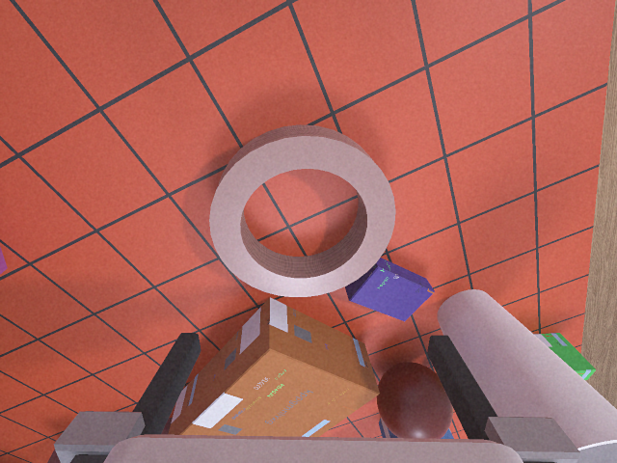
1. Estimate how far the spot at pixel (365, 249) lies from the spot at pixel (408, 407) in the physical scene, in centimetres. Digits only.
15.5
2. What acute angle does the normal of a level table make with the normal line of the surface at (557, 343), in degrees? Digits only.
90
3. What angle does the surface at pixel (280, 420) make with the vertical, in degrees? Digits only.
90
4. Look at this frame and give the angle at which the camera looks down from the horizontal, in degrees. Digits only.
57
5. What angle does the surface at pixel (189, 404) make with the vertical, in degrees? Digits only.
0
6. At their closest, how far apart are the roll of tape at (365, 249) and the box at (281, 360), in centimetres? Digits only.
2.5
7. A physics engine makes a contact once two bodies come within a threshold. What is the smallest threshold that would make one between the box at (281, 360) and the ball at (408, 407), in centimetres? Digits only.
2.8
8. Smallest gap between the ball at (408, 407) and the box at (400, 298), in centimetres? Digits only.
5.9
